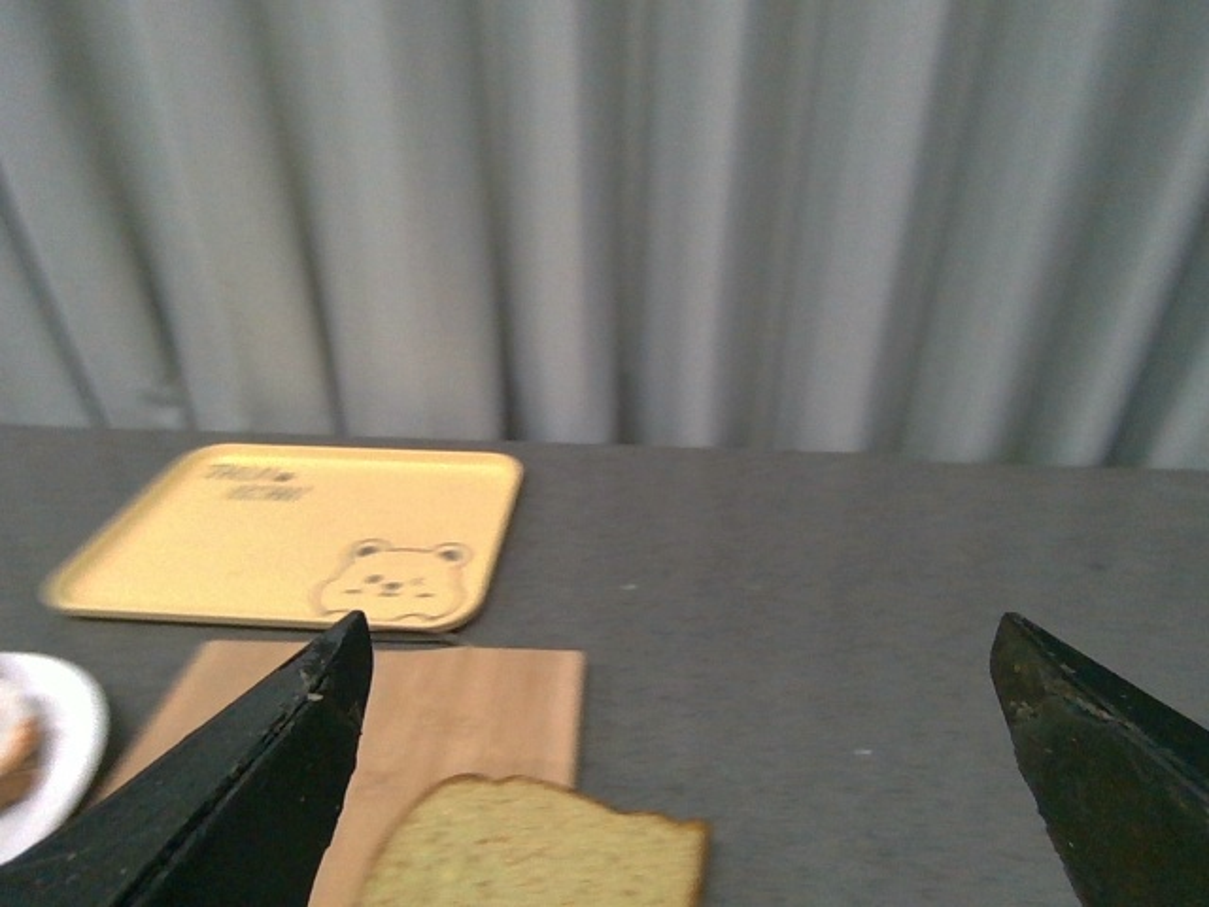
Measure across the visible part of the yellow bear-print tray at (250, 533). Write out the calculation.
Real span ≈ 30.9 cm
Opposite edges: (101, 529), (499, 543)
Apparent span = sqrt((499 - 101)^2 + (543 - 529)^2) = 398 px
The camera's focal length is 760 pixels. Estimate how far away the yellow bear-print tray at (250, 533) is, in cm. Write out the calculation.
Distance from the camera = focal length * real span / apparent span = 760 * 30.9 / 398 = 59.0 cm
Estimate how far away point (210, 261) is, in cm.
62.4
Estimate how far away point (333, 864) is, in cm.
35.2
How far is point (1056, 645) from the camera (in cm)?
9.0
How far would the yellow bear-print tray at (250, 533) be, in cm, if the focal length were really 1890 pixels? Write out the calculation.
Distance from the camera = focal length * real span / apparent span = 1890 * 30.9 / 398 = 146.7 cm
